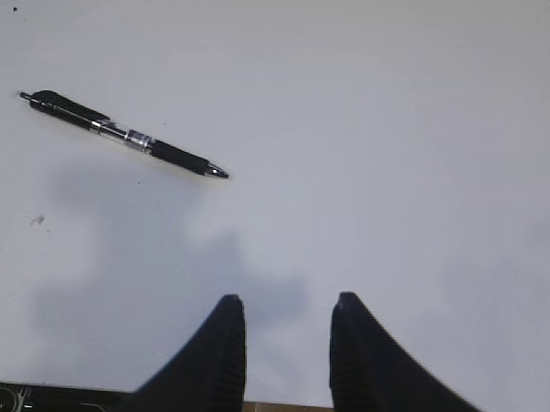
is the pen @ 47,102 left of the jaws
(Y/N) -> Y
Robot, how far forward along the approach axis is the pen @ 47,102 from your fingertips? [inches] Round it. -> approx. 9 inches
